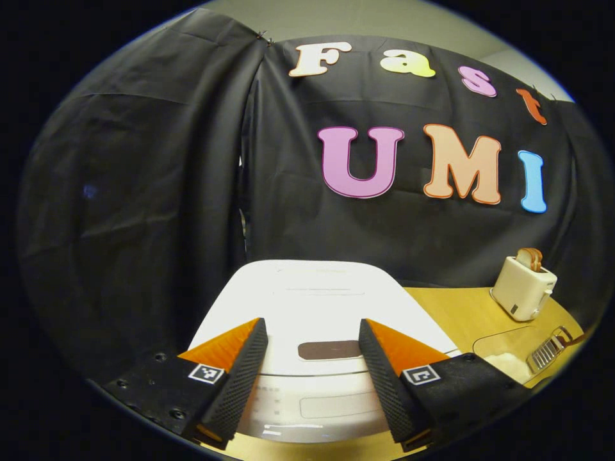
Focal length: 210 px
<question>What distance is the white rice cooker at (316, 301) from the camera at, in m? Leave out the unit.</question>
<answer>0.226</answer>
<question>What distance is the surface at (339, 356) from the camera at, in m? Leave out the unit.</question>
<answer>0.130</answer>
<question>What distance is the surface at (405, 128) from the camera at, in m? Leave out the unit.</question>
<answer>0.538</answer>
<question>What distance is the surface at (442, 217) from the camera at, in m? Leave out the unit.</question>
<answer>0.571</answer>
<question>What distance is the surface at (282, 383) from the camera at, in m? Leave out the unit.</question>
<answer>0.099</answer>
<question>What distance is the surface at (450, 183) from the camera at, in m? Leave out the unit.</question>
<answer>0.529</answer>
